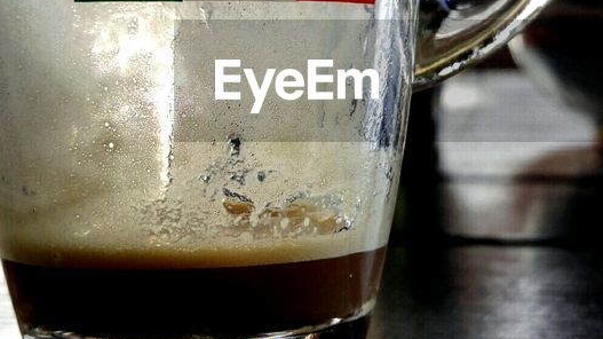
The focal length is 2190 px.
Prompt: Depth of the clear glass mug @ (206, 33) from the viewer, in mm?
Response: Its depth is about 234 mm.

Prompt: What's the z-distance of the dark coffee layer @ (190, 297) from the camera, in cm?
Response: I'd estimate 23.6 cm.

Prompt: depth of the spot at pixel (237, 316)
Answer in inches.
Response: That's 9.4 in.

